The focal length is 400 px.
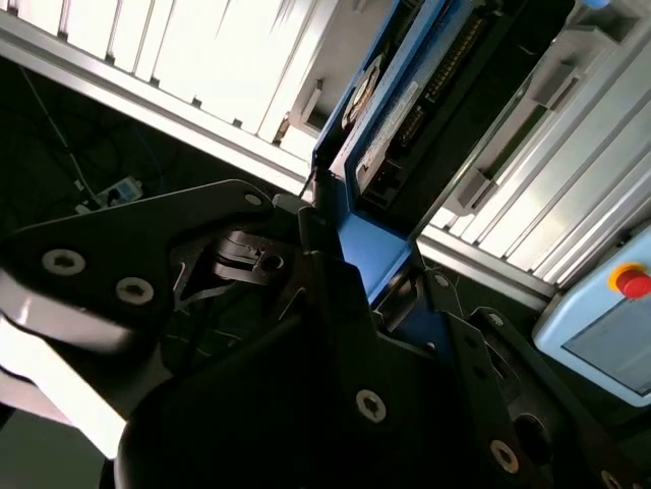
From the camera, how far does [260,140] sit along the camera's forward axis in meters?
0.382

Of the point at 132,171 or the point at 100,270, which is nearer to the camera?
the point at 100,270

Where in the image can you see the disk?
[460,110]

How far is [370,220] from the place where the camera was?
0.124 metres

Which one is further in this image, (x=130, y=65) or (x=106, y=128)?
(x=106, y=128)

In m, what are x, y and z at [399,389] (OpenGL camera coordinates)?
(0.015, -0.029, -0.080)

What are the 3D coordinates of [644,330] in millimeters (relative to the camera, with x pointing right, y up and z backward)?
(367, -101, -455)

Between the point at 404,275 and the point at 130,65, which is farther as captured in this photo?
the point at 130,65

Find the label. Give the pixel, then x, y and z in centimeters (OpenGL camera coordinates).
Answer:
[393, 120], at (2.2, 3.9, -12.8)

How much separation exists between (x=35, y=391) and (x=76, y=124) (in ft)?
4.468

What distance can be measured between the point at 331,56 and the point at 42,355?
33.1cm

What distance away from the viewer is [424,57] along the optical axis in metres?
0.125

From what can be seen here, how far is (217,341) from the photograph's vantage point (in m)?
1.601

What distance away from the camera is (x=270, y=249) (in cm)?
10.7

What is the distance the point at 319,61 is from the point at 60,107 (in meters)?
1.148

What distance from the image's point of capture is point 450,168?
120 mm

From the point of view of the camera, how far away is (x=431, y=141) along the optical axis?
118 millimetres

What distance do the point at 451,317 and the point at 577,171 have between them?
37.6 centimetres

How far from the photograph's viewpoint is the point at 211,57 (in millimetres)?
345
